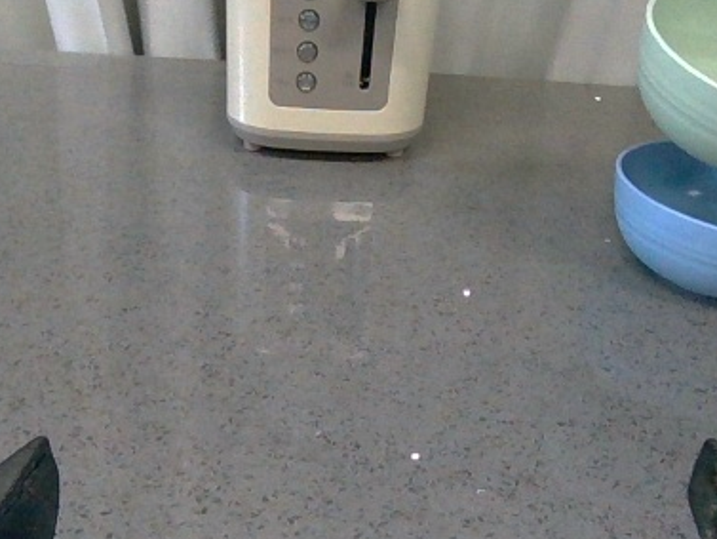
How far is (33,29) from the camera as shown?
0.803 meters

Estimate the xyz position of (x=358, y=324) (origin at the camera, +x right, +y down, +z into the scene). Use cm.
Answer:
(0.0, 2.9, 39.1)

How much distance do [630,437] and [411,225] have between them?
0.683 feet

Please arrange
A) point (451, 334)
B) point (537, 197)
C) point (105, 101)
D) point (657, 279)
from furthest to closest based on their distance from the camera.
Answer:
point (105, 101) → point (537, 197) → point (657, 279) → point (451, 334)

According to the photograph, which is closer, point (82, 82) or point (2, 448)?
point (2, 448)

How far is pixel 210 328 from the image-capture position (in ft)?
1.235

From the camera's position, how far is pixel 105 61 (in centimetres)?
78.0

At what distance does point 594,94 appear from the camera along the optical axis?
78.0 centimetres

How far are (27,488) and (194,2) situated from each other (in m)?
0.758

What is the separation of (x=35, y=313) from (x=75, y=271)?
0.045 metres

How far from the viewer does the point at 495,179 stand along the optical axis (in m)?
0.572

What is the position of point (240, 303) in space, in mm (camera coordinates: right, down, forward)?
(-63, 18, 400)

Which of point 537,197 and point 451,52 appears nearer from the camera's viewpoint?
point 537,197

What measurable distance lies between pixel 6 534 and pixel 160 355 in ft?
0.920

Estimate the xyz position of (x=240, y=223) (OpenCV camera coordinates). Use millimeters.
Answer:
(-75, -29, 481)

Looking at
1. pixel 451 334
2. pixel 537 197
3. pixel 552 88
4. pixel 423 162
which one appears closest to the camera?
pixel 451 334

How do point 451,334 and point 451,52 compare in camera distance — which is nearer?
point 451,334

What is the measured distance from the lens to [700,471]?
102 millimetres

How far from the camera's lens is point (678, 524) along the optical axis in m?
0.291

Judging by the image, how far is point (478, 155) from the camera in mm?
613

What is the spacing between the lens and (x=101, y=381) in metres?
0.333

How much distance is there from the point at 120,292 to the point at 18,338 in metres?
0.061

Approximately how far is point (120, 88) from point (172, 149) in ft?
0.545
